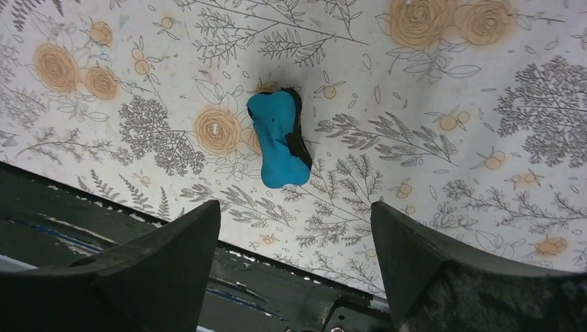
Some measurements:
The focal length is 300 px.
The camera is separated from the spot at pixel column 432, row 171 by 236 millimeters.
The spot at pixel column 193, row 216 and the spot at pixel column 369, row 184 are 167 millimeters apart.
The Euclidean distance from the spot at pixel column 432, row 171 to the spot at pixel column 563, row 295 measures 204 millimeters.
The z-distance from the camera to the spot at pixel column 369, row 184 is 248 millimeters.
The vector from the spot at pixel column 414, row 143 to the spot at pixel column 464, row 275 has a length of 179 millimeters.
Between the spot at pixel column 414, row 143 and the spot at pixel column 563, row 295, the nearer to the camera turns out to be the spot at pixel column 563, row 295.
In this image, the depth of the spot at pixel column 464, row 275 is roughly 65 millimeters.
